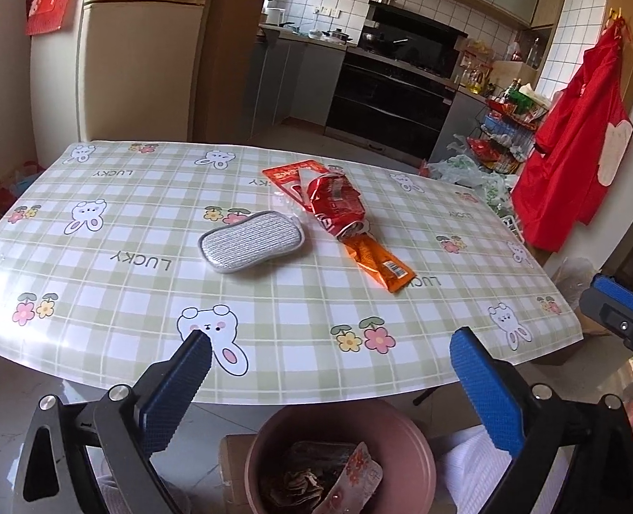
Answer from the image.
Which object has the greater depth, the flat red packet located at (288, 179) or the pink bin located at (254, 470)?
flat red packet
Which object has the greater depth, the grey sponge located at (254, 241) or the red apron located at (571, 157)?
red apron
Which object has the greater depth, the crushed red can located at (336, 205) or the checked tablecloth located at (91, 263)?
crushed red can
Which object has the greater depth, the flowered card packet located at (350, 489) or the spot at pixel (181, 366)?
flowered card packet located at (350, 489)
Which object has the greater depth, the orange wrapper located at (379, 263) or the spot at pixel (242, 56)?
spot at pixel (242, 56)
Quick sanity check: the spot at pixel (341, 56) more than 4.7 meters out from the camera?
Nope
